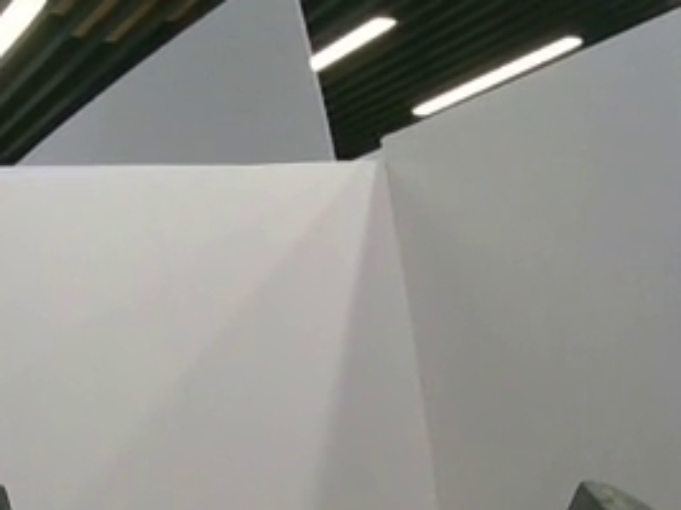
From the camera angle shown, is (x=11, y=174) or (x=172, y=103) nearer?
(x=11, y=174)

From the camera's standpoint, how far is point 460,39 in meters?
4.340

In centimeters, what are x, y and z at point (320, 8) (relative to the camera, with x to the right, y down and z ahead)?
(-8.4, -94.1, 402.1)

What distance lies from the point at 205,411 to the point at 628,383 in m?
0.415

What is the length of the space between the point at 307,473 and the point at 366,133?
383.0 cm

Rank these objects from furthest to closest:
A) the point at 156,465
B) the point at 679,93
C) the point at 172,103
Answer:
the point at 172,103
the point at 156,465
the point at 679,93

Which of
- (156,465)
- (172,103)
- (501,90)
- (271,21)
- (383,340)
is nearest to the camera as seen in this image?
(156,465)

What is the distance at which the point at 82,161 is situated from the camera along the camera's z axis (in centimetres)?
175.8

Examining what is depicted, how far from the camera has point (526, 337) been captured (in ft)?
3.414

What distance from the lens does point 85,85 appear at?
4.129 metres

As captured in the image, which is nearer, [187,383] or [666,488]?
[666,488]

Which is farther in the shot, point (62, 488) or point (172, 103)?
point (172, 103)

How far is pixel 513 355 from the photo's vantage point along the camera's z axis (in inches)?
41.48

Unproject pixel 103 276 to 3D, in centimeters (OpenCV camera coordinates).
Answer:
(-23.4, 2.2, 98.3)

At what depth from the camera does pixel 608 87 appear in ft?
3.145

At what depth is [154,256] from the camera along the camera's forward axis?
101.7cm

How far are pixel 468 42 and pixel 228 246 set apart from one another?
346.0cm

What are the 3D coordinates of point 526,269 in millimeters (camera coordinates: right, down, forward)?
(189, 16, 1038)

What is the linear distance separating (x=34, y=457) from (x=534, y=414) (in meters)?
0.502

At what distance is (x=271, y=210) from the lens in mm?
1104

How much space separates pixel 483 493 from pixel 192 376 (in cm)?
34.8

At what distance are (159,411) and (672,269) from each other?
19.70 inches

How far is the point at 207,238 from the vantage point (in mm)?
1054
